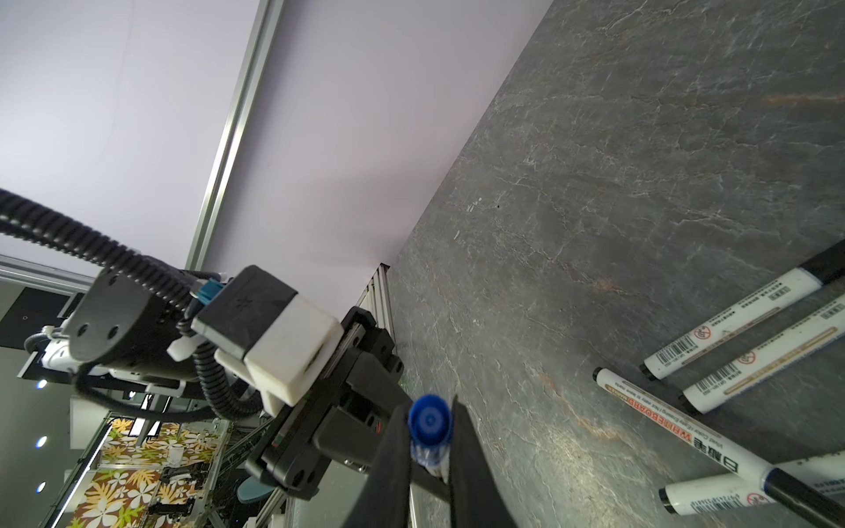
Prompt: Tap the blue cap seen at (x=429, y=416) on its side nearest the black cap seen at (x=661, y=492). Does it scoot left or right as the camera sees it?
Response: Left.

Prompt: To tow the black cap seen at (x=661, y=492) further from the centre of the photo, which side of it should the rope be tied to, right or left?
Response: Right.

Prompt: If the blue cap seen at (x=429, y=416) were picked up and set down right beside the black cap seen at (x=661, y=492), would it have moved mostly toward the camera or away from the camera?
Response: Away from the camera.

